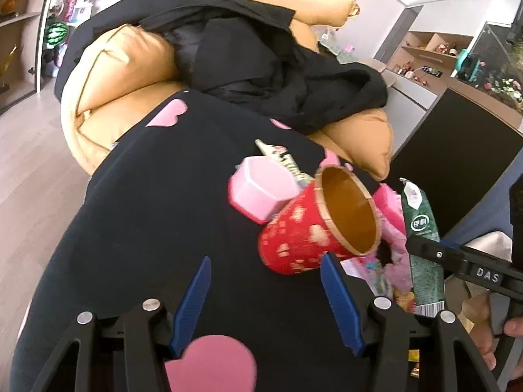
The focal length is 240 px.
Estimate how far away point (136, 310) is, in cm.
6.7
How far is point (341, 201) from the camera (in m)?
0.191
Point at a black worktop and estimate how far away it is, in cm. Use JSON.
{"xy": [132, 225], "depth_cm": 15.8}
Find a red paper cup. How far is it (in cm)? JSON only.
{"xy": [312, 233], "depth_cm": 14.5}
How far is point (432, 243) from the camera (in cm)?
17.2
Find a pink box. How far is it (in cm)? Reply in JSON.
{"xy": [255, 190], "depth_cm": 21.2}
